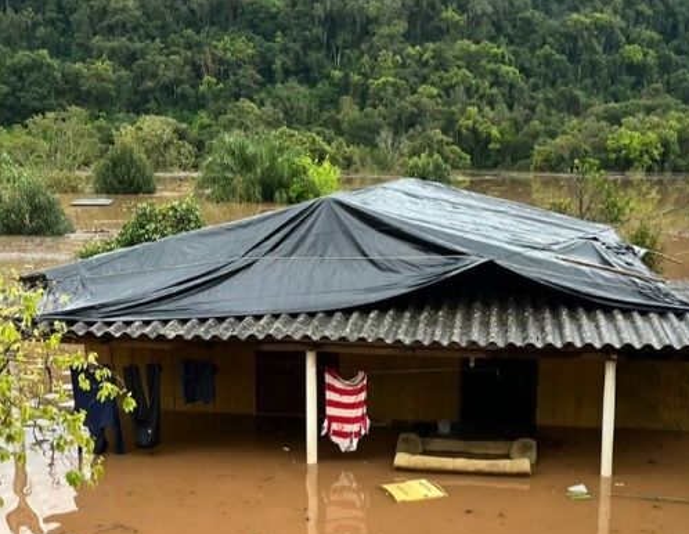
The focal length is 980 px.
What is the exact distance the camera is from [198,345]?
1405 centimetres

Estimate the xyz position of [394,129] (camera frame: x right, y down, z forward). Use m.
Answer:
(3.16, -8.48, 61.08)

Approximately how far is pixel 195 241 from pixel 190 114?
2144 inches

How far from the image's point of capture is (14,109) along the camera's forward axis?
6543 cm

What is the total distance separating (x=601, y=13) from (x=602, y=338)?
7022cm

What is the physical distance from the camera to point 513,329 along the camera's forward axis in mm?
12390

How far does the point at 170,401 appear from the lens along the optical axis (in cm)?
1585

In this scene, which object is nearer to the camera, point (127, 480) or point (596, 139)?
point (127, 480)

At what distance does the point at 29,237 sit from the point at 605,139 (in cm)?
3034

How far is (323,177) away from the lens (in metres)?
38.6

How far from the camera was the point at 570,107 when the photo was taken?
65.7m

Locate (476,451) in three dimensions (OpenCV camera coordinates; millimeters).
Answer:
(1815, 2540, 13294)

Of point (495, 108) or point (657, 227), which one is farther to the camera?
point (495, 108)

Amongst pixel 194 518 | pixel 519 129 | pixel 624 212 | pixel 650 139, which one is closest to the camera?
pixel 194 518

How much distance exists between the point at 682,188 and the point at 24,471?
118 ft

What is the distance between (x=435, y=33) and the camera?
77.7m

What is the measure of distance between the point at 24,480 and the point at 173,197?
1278 inches

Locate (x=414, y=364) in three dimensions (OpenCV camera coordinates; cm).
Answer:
(106, 148, 1482)

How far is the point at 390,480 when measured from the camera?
493 inches

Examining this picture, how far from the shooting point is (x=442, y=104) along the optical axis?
2464 inches

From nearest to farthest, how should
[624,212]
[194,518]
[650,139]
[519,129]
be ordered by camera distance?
[194,518] → [624,212] → [650,139] → [519,129]

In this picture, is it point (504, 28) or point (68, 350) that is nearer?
point (68, 350)

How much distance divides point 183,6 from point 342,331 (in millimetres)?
74415
